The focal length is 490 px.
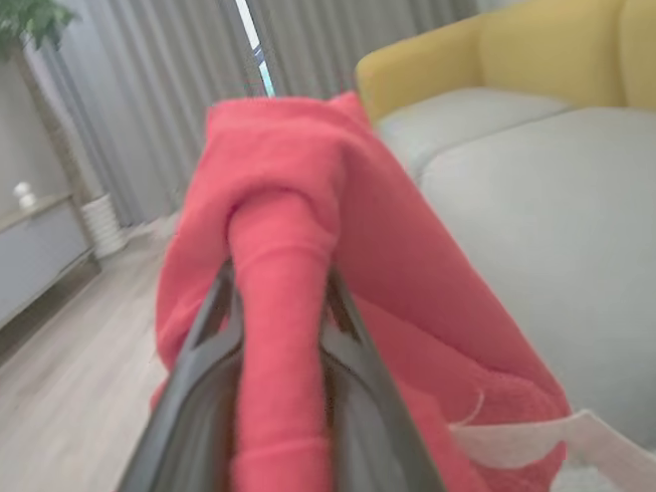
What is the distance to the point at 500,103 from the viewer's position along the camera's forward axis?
72.28 inches

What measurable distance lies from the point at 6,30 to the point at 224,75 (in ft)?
4.523

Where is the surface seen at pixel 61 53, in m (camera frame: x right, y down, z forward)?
(-1.907, -1.387, 3.293)

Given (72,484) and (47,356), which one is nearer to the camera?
(72,484)

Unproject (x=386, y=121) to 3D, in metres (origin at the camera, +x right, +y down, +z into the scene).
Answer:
(0.279, -0.603, 2.405)

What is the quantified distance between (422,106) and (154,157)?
2154 millimetres

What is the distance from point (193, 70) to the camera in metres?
3.383

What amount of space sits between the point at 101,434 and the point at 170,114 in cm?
271.1

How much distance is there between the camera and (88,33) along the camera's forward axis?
128.33 inches

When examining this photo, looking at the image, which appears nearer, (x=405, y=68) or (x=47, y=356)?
(x=47, y=356)

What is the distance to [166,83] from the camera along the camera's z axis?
134.04 inches

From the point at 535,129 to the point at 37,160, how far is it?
2853mm

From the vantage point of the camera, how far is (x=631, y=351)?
56.2cm

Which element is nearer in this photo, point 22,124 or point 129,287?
point 129,287

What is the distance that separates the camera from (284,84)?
3340mm

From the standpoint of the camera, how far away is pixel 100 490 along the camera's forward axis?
3.506 feet

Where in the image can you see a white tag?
(598,451)

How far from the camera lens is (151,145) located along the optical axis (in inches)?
139.38
